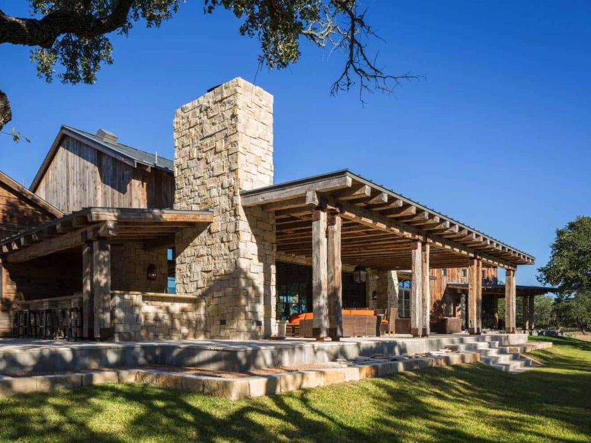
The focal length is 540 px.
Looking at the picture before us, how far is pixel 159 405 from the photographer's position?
19.9 ft

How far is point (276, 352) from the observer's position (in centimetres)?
812

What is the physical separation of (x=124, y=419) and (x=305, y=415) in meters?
1.95

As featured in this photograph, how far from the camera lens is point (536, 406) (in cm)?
743

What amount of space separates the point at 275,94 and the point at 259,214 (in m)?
3.06

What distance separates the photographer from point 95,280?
1000cm

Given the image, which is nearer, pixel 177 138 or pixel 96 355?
pixel 96 355

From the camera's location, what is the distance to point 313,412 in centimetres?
620

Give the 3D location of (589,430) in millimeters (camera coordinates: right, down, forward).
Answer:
(3365, 2401, 6215)

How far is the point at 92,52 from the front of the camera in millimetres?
10117

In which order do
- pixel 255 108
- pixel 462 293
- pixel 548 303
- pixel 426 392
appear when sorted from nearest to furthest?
pixel 426 392 → pixel 255 108 → pixel 462 293 → pixel 548 303

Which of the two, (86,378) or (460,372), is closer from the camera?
(86,378)

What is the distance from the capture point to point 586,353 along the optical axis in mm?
17693

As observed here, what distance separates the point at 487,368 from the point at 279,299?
816 centimetres

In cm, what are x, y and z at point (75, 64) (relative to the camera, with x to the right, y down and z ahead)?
(-414, -295, 1010)

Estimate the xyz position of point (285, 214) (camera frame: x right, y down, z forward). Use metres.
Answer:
(-0.21, -0.14, 11.53)

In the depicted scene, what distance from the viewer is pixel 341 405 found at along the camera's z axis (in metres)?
6.60

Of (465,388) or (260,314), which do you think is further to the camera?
(260,314)

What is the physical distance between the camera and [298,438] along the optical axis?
5.32 m

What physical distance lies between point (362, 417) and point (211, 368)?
2.62 meters

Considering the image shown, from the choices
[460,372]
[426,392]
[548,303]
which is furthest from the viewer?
[548,303]

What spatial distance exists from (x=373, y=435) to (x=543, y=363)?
988 centimetres

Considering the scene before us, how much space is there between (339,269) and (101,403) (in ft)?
17.5
